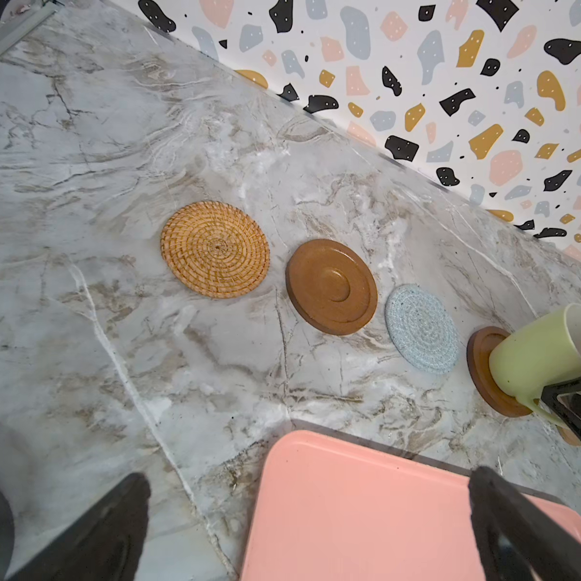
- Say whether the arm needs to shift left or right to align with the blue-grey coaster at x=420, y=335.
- right
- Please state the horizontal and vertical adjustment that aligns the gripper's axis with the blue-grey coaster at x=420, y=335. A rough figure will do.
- 0.14 meters to the right, then 0.12 meters down
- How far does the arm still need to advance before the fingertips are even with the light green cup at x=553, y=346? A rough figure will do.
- 0.21 meters
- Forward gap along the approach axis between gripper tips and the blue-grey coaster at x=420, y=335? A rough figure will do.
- 0.27 meters
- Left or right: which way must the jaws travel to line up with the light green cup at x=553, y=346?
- right
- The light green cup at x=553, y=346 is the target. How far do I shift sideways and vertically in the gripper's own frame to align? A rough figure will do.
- 0.25 meters to the right, then 0.09 meters down
